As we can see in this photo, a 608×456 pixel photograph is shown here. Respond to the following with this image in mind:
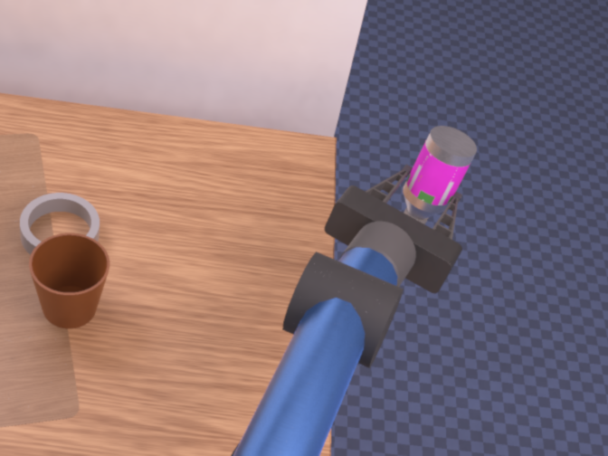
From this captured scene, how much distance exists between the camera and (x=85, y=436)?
1238mm

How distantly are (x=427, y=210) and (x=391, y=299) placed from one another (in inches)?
11.23

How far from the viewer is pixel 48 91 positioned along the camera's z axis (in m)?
1.678

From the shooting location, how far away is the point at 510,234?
8.446 ft

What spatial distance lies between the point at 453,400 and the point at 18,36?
1.131 metres

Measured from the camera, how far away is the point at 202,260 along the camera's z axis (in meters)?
1.422

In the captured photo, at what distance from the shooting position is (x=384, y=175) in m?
2.633

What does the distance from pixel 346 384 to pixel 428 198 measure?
0.379 metres

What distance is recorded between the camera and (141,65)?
5.364 ft

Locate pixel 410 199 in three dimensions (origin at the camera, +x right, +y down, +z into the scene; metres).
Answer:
(0.129, -0.035, 1.398)

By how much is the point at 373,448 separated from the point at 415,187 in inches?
35.42

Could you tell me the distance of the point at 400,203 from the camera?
2.585m

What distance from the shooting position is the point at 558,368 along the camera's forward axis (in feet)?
7.710

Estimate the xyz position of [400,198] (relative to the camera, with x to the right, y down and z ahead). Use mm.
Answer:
(217, -66, 2595)

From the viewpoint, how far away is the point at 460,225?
101.13 inches

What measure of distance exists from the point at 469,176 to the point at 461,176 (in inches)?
51.76

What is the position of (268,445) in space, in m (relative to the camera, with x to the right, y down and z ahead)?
(-0.030, 0.181, 0.955)

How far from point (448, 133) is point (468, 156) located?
0.044 meters
